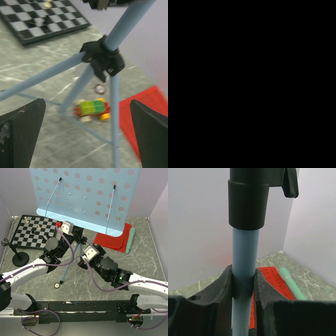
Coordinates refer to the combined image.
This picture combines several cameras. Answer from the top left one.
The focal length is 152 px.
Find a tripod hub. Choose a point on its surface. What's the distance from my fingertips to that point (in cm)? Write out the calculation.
Where the fingertips would meet: at (86, 102), depth: about 14.9 cm
Tripod hub: at (103, 58), depth: about 19.7 cm
Ahead = object depth - fingertip depth = 19.7 - 14.9 = 4.8 cm
Right of the fingertips: about 2.0 cm
Down from the fingertips: about -5.0 cm
Distance = sqrt(ahead^2 + right^2 + down^2) = sqrt(4.8^2 + 2.0^2 + (-5.0)^2) = 7.2 cm
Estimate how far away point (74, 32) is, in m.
0.593
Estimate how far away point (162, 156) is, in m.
0.081
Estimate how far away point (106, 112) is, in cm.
43.4
